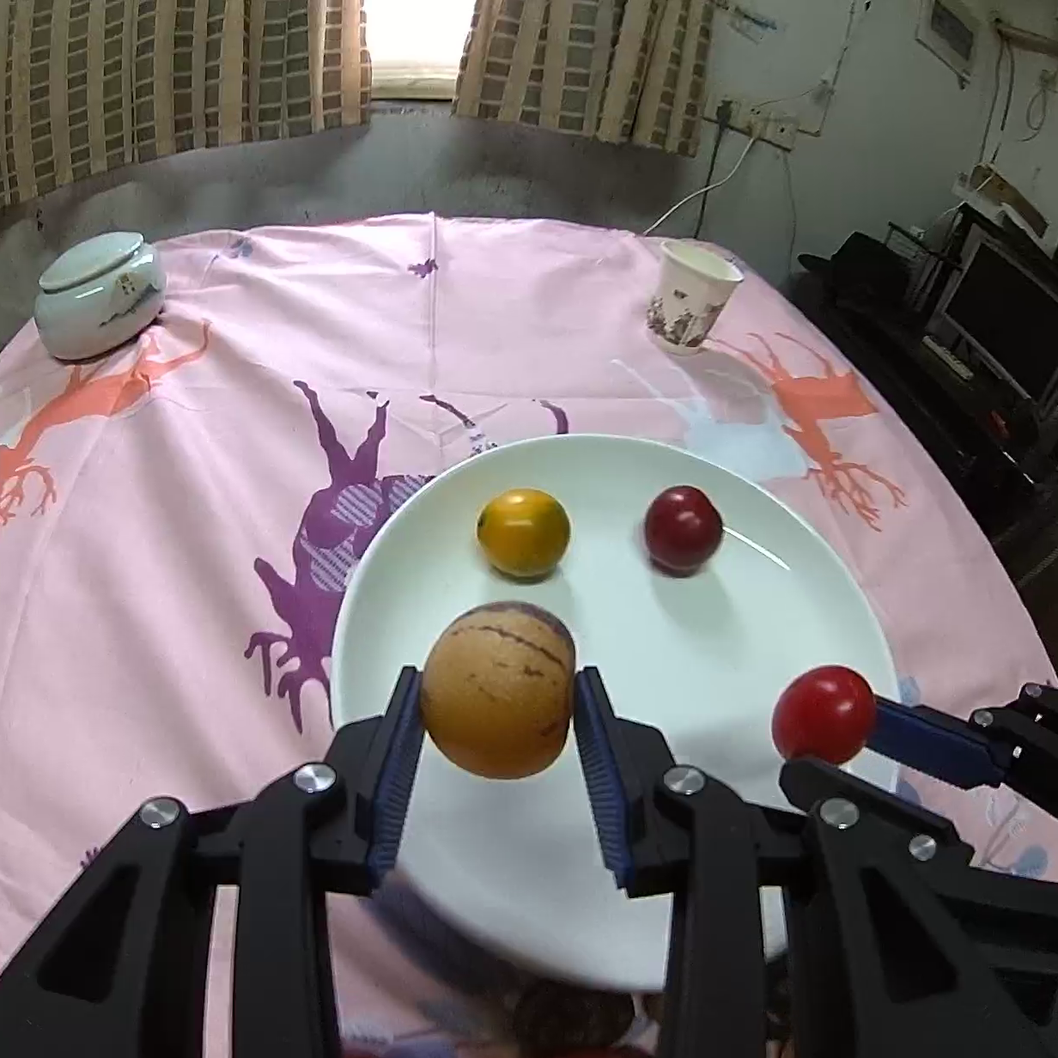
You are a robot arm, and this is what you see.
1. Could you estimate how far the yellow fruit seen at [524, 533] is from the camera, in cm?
22.2 cm
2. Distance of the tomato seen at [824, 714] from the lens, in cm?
11.3 cm
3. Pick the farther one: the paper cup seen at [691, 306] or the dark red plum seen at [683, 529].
the paper cup
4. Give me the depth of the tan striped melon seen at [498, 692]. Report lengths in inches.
4.0 in
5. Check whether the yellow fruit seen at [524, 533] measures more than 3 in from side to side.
nope
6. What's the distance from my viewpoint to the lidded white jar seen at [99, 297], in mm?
308 mm
